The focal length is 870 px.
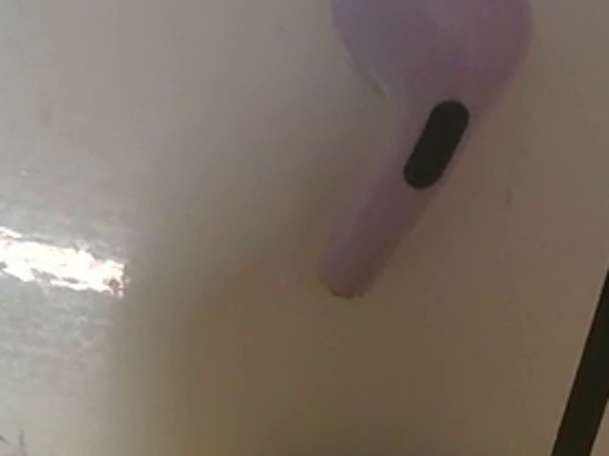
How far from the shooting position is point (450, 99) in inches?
2.59

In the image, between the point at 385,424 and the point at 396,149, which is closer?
the point at 396,149

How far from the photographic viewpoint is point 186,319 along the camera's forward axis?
88 millimetres

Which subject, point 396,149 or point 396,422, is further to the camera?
point 396,422

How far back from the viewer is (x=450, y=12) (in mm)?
67

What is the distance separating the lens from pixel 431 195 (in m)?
0.071

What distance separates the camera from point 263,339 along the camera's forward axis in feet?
0.289

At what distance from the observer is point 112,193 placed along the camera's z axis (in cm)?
8.4

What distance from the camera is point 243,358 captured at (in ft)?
0.292

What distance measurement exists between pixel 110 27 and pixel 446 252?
0.038 meters

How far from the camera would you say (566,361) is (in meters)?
0.086

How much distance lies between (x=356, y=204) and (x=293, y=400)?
24 mm

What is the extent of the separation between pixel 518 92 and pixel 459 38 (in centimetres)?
1.3

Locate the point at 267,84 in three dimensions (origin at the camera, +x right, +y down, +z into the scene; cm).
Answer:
(-0.3, -1.3, 7.9)

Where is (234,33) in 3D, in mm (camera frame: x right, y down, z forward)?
(-6, -18, 78)

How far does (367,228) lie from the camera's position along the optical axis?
0.076 meters

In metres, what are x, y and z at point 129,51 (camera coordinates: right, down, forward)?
(-0.016, -0.016, 0.079)

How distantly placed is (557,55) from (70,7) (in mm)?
44
